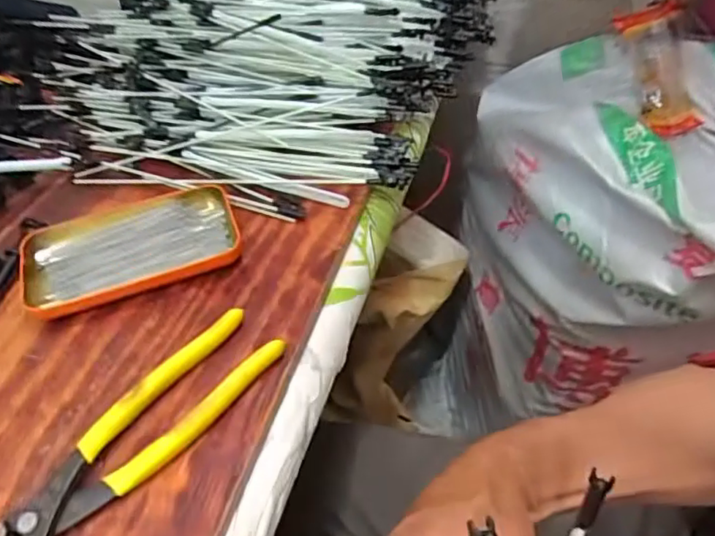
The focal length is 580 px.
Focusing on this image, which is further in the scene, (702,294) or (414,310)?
(414,310)

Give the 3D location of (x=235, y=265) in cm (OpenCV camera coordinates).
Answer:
(-8.5, -0.2, 40.4)

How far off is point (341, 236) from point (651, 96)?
1.395ft

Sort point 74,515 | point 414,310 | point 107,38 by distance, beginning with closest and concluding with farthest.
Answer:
point 74,515 → point 107,38 → point 414,310

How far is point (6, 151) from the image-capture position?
0.485m

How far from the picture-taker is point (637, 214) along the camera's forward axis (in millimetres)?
557

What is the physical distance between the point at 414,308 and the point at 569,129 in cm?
25.8

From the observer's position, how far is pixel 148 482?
1.010ft

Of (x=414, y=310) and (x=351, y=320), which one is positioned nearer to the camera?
(x=351, y=320)

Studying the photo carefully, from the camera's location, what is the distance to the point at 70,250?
405 millimetres

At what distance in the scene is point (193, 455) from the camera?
31.7cm

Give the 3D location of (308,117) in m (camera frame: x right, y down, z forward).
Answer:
(-0.040, -0.123, 0.469)

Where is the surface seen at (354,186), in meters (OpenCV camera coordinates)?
(-0.003, -0.062, 0.437)

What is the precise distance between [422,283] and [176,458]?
382mm

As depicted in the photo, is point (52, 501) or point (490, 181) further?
point (490, 181)

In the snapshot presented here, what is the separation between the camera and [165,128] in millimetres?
483

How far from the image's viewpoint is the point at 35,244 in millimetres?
402

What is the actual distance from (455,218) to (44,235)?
79.5cm

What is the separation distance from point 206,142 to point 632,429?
36.2cm

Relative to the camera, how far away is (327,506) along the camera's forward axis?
21.03 inches

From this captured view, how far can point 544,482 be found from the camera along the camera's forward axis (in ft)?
0.976

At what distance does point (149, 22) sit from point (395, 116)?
232mm

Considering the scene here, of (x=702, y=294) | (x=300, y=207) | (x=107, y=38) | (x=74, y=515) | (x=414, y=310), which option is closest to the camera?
(x=74, y=515)
